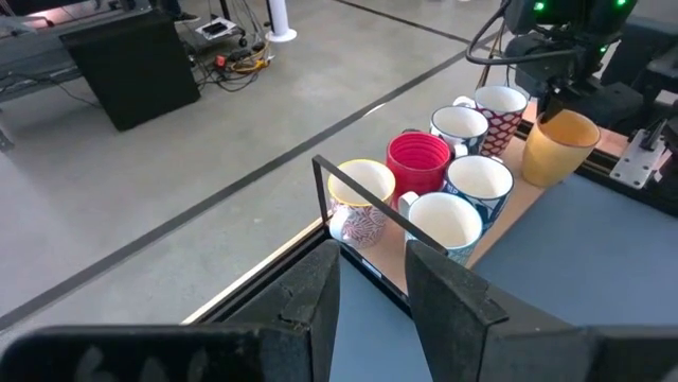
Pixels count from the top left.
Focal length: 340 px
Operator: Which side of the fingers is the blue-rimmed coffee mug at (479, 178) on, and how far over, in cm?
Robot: 16.4 cm to the right.
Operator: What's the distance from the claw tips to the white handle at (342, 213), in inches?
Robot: 12.5 in.
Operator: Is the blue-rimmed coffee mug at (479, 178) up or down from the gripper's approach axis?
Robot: Down.
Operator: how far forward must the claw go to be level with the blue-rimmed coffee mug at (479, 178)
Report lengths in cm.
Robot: 32.3 cm.
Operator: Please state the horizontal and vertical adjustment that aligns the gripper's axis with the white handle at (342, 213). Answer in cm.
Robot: 1.0 cm to the left, 11.3 cm down.
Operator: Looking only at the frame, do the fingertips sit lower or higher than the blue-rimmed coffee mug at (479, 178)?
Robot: Lower.
